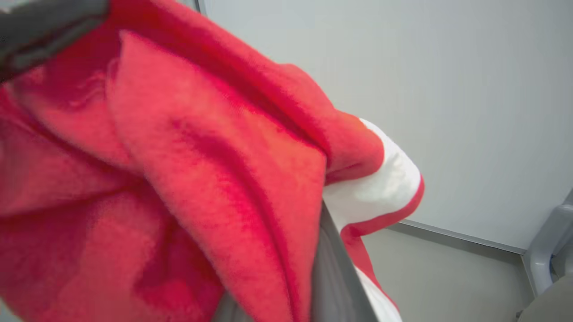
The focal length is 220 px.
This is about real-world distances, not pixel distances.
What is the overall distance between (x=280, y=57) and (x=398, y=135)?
378 millimetres

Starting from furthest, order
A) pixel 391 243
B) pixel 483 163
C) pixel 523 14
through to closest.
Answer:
pixel 391 243
pixel 483 163
pixel 523 14

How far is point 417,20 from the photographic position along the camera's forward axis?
431mm

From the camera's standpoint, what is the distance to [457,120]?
1.566 feet

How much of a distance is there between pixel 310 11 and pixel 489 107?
0.442 metres

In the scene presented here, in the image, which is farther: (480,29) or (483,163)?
(483,163)

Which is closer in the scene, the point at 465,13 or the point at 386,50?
the point at 465,13

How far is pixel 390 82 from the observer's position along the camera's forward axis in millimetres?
509

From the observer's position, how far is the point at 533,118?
0.411 m

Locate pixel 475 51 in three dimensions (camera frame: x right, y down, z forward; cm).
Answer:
(36.6, -21.2, 41.1)

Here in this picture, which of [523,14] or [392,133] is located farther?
[392,133]

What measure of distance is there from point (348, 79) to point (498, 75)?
0.969 ft

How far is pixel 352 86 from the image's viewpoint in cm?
55.2

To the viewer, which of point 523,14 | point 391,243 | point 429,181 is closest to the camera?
point 523,14

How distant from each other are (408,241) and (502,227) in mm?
236

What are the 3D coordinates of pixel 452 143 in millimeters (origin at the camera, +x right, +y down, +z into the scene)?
(385, -39, 502)

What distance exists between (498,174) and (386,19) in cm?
42.7

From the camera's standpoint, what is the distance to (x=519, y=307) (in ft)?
1.570

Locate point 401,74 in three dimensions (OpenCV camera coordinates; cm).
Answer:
(25.9, -19.4, 48.9)

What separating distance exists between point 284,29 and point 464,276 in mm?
807

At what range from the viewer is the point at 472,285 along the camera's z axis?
0.544 metres

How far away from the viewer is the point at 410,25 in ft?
1.446

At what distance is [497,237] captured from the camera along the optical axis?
54.4cm
